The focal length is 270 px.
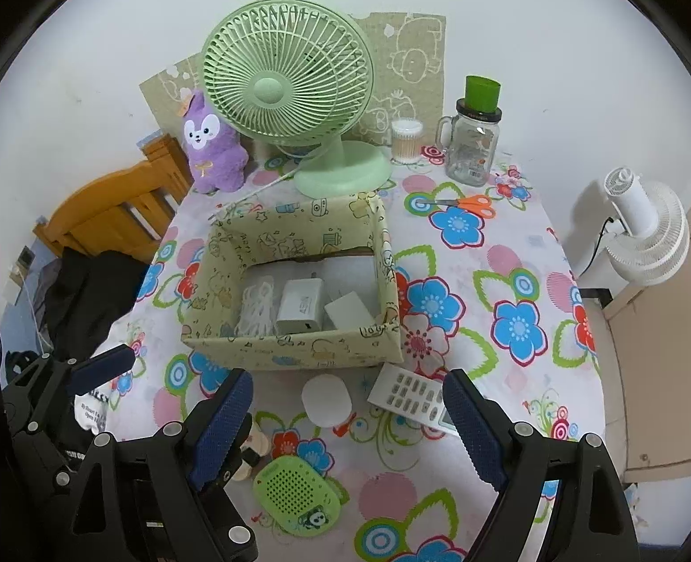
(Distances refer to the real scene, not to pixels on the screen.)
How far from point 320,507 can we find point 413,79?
638 mm

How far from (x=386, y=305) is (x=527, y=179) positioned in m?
0.44

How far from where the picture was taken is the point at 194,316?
0.779 feet

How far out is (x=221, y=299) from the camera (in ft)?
0.94

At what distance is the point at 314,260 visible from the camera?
0.36m

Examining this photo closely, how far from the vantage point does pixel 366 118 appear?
47.3 cm

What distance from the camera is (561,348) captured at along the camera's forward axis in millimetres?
253

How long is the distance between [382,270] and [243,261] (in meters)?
0.20

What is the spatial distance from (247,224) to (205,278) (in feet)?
0.26

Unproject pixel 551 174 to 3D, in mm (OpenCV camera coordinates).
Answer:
(512, -277, 505)

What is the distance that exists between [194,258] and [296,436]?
33.2 centimetres

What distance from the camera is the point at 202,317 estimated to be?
24.7cm

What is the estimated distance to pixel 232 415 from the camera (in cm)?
8.7

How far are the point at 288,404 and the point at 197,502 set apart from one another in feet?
0.80

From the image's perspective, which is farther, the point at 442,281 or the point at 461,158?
the point at 461,158

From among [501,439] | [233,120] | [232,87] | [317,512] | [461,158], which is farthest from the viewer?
[461,158]

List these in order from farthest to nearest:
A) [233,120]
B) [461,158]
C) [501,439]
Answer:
[461,158], [233,120], [501,439]

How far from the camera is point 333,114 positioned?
0.28m

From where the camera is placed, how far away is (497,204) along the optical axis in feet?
1.28

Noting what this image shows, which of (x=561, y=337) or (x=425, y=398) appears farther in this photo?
(x=561, y=337)

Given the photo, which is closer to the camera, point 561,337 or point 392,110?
point 561,337

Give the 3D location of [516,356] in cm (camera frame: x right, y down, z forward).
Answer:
(19.7, 8.3, 26.1)

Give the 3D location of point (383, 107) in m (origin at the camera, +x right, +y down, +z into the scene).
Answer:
(0.072, -0.336, 0.448)
